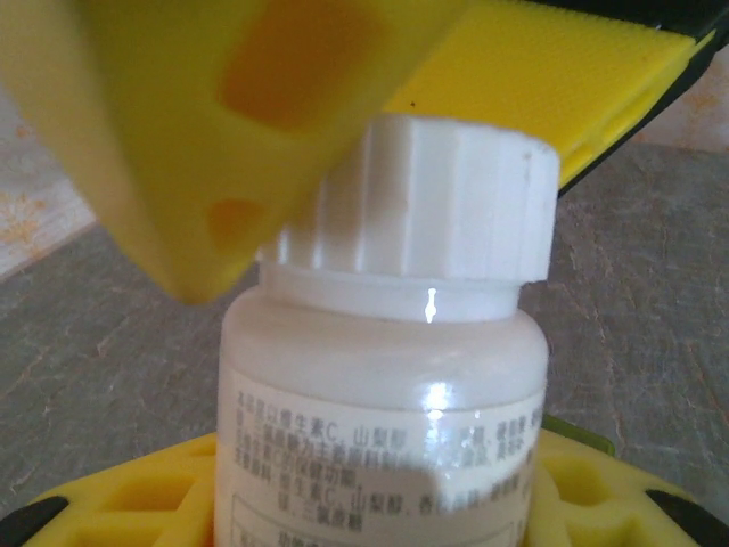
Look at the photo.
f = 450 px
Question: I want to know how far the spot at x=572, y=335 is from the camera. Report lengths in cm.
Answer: Its depth is about 28.4 centimeters.

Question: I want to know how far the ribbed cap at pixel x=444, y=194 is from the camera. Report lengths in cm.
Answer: Its depth is about 4.9 centimeters.

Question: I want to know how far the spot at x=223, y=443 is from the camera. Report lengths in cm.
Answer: Its depth is about 6.0 centimeters.

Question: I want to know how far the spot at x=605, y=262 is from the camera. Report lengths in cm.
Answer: Its depth is about 33.4 centimeters.

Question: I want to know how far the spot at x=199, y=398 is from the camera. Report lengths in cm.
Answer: Its depth is about 27.2 centimeters.

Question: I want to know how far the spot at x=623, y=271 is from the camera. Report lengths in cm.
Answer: Its depth is about 32.5 centimeters.

